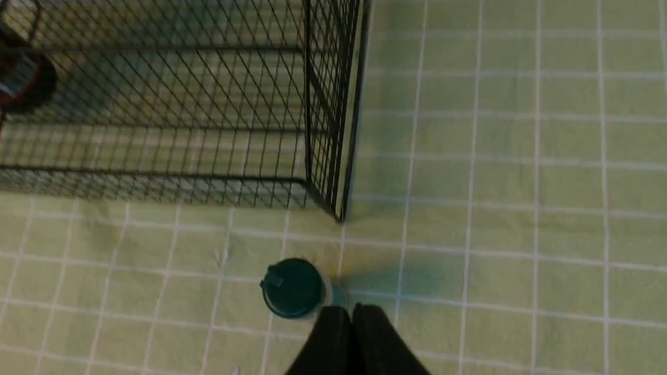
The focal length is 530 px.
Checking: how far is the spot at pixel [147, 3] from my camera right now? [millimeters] Roughly 557mm.
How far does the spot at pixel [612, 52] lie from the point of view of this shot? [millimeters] Roughly 452mm.
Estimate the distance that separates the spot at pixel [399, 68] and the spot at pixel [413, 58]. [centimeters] Roughly 1.6cm.
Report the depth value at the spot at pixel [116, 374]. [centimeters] Roughly 42.4cm.
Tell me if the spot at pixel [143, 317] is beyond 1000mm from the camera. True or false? False.
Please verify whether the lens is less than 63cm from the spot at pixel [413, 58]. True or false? True.
